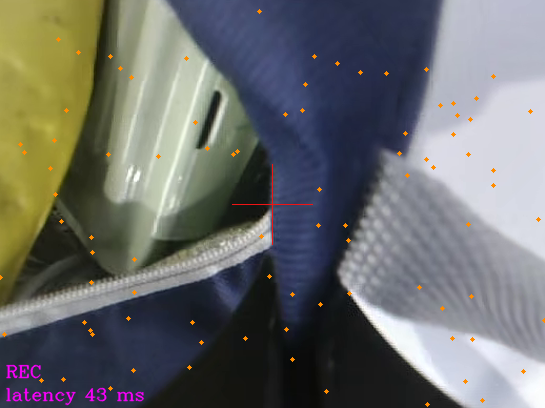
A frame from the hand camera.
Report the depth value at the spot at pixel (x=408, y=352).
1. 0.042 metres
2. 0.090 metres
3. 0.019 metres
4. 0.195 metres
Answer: 4
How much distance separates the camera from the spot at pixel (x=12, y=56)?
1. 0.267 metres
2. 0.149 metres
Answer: 2
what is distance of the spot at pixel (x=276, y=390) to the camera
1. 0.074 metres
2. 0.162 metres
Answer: 1
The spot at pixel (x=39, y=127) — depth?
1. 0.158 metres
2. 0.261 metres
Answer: 1
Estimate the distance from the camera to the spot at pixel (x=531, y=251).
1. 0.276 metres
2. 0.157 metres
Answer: 2
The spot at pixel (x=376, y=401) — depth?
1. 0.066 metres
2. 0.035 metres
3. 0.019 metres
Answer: 1
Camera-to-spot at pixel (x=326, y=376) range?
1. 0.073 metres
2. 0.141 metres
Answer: 1
